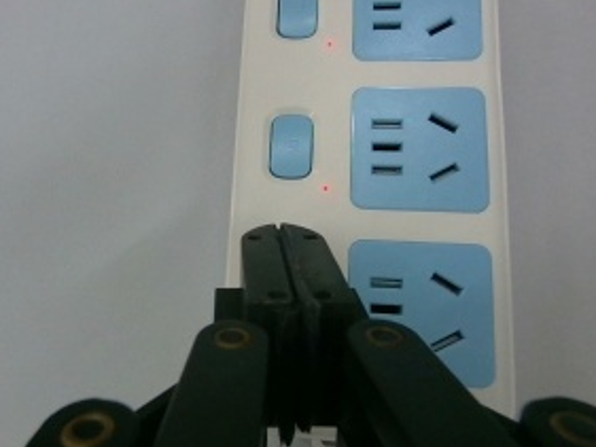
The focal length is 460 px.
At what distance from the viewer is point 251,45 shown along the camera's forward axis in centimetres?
13.5

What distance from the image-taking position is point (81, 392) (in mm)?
141

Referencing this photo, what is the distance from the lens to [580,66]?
16.5 cm

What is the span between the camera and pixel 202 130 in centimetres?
16.1

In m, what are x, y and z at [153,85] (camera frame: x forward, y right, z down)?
(0.165, -0.053, -0.051)

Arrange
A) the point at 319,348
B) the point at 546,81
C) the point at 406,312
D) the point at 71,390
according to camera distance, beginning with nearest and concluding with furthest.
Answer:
the point at 319,348 < the point at 406,312 < the point at 71,390 < the point at 546,81

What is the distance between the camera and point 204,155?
0.521 ft

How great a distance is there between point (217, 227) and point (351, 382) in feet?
0.301

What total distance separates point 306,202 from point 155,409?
7.2 cm

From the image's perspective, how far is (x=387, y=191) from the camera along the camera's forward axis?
12.4cm

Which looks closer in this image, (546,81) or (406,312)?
(406,312)

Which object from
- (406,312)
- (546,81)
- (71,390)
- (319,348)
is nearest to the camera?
(319,348)

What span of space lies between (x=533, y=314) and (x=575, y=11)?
0.345 ft

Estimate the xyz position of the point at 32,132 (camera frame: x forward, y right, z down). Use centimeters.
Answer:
(16.2, -9.9, -3.4)

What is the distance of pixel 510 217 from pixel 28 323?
162mm

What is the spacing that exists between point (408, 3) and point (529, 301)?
0.313 feet

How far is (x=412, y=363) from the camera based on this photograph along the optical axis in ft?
0.222

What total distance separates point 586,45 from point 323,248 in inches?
5.23

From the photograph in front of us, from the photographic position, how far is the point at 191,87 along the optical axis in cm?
16.5

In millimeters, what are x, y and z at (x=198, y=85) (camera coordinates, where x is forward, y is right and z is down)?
(165, -36, -50)

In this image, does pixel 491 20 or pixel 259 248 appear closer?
pixel 259 248

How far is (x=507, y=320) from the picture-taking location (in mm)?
118
